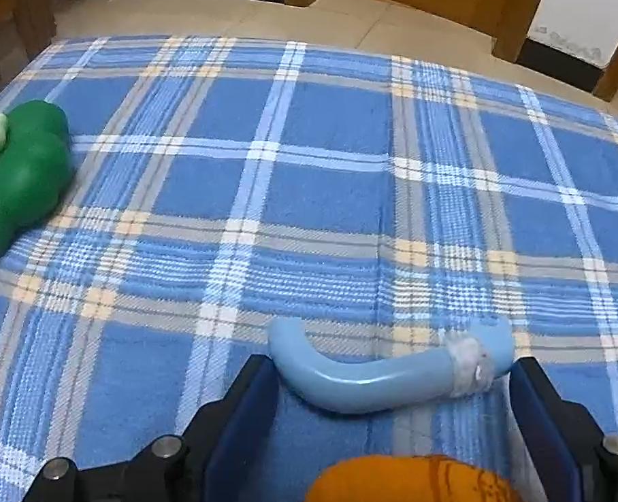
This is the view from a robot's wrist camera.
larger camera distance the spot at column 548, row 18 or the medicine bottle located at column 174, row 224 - not visible
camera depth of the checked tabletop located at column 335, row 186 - 17.5 centimetres
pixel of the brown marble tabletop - no brown marble tabletop visible
